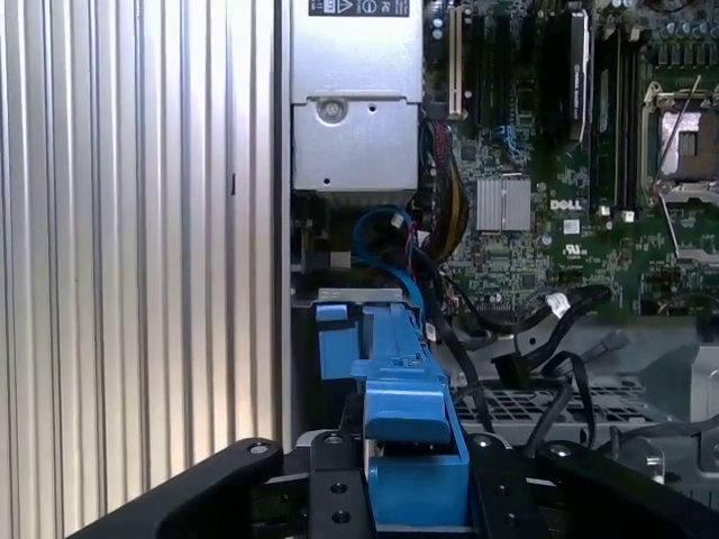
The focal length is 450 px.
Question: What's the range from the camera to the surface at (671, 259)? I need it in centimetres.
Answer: 36.7 cm

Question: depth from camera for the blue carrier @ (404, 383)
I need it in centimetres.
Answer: 12.2 cm

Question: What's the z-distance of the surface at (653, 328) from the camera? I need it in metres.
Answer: 0.378 m

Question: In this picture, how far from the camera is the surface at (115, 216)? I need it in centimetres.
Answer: 38.9 cm

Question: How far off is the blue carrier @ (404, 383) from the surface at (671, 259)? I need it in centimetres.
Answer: 35.1 cm

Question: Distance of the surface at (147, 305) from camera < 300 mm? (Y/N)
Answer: N

